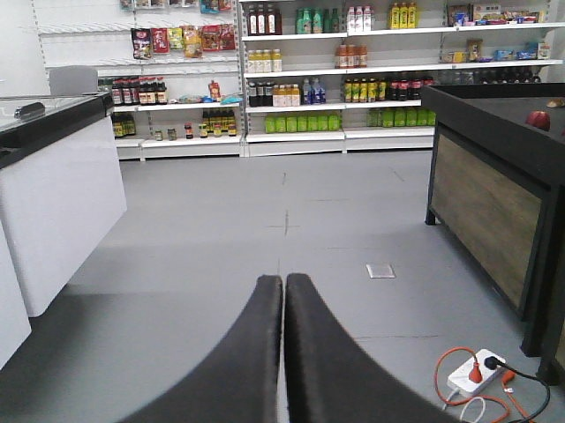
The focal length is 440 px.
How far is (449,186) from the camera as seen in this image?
2090mm

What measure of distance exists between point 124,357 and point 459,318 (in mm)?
1228

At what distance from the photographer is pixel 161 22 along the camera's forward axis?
397.1 cm

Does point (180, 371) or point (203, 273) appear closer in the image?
point (180, 371)

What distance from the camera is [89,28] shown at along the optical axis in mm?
4001

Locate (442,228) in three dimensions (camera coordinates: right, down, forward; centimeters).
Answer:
(89.0, 16.9, 239.8)

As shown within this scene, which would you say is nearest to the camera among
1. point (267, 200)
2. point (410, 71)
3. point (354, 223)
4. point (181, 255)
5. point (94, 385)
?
point (94, 385)

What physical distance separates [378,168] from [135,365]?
97.95 inches

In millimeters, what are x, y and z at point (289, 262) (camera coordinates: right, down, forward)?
(44, 314, 2122)

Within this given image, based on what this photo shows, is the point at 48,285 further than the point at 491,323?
No

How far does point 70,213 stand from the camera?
4.684 ft

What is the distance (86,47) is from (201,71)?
107.9 cm

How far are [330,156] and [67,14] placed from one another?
2686 mm

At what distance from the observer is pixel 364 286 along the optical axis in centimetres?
188.4

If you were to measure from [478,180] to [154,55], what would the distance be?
324.3cm

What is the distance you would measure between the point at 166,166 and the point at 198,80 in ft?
3.012

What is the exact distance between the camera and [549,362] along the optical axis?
128.4cm

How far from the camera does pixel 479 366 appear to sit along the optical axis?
4.441 feet

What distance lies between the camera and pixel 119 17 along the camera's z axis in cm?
396.2

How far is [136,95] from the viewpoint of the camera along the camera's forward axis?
12.935ft

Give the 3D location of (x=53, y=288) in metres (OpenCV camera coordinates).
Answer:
(-0.673, 0.271, 1.314)

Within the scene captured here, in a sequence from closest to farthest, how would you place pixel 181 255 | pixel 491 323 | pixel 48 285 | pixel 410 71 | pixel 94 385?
pixel 48 285 → pixel 94 385 → pixel 491 323 → pixel 181 255 → pixel 410 71

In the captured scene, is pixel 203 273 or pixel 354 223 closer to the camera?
pixel 203 273
